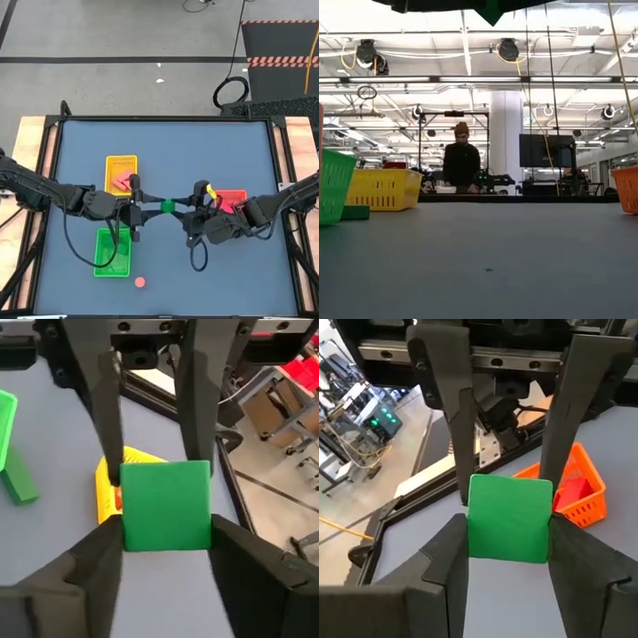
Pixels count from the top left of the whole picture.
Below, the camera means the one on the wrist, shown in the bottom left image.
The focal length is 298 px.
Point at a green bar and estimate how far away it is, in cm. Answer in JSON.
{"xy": [17, 481], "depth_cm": 32.4}
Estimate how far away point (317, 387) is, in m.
2.86
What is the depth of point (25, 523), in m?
0.32
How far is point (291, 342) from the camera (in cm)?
16.8
